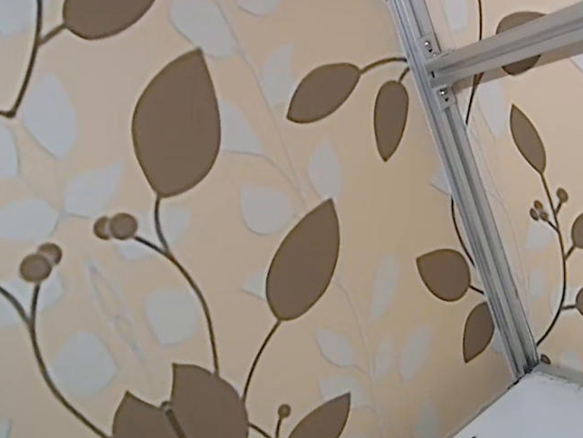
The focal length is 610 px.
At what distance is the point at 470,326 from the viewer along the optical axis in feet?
2.832

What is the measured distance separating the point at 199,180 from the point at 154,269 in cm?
10.7

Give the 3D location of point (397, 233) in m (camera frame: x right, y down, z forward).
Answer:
(0.149, 0.020, 0.817)

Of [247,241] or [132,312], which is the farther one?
[247,241]

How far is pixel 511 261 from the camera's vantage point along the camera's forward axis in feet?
2.738

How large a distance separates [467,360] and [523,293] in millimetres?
125

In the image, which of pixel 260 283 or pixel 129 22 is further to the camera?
pixel 260 283

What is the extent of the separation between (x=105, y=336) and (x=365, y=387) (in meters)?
0.331

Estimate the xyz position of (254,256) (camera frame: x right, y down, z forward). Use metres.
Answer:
(-0.038, 0.044, 0.745)

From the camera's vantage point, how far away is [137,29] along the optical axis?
0.701m

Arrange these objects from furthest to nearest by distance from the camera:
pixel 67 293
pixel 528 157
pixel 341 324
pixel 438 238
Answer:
pixel 438 238 > pixel 341 324 > pixel 528 157 > pixel 67 293

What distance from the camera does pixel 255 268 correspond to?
2.444 ft

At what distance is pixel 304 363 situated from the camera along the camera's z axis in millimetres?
767

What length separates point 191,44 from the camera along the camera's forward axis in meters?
0.721

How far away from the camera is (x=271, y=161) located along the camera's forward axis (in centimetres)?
75.3

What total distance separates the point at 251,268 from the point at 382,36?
13.06 inches

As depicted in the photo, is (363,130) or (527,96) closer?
(527,96)

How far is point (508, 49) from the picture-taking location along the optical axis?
0.657 metres

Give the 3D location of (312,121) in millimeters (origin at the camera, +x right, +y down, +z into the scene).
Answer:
(33, -111, 773)

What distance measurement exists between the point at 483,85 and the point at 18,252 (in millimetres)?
555

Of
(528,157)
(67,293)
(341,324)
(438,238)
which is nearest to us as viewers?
(67,293)

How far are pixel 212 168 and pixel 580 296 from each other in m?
0.481

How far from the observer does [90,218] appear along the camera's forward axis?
68.1 cm
